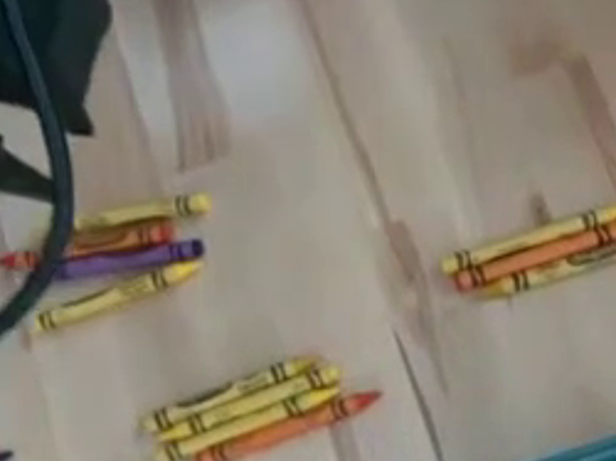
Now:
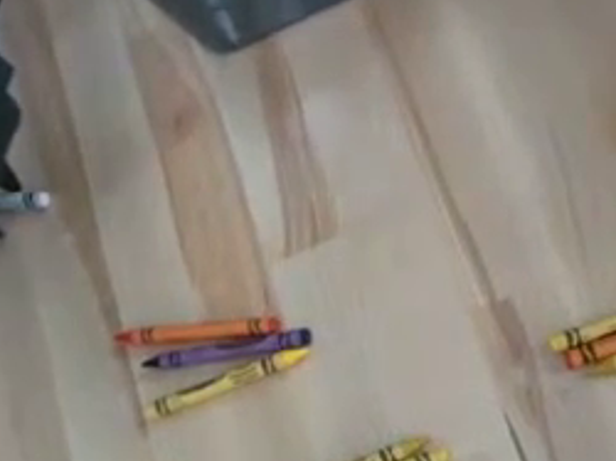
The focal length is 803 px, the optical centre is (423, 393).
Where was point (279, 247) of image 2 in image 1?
[173, 160]
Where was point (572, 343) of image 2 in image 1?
[463, 266]
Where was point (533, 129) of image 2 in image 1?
[431, 53]
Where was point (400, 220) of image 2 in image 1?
[296, 138]
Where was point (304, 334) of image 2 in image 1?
[196, 245]
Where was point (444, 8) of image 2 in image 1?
out of view
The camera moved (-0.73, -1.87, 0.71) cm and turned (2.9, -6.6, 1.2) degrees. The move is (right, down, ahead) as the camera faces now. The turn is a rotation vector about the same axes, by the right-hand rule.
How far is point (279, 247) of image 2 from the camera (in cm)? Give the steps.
Match in image 1: (173, 160)
Lens distortion: small
Without the rotation = (173, 160) rotated by (-2.9, 6.6, -1.2) degrees = (270, 214)
Shift in y = 214 − 247 = -33 px
Pixels from centre = 214 − 393 = -179 px
Depth = (focal length × move down − pixels from centre × move ahead) ÷ shift = (803 × (-1.87) − (-179) × 0.71) ÷ (-33) = (-1501.61 − (-127.09)) ÷ (-33) = -1374.52 ÷ (-33) = 41.7 cm
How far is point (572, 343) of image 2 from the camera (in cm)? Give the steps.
Match in image 1: (463, 266)
Lens distortion: small
Without the rotation = (463, 266) rotated by (-2.9, 6.6, -1.2) degrees = (554, 304)
Shift in y = 304 − 343 = -39 px
Pixels from centre = 304 − 393 = -89 px
Depth = (focal length × move down − pixels from centre × move ahead) ÷ shift = (803 × (-1.87) − (-89) × 0.71) ÷ (-39) = (-1501.61 − (-63.19)) ÷ (-39) = -1438.42 ÷ (-39) = 36.9 cm
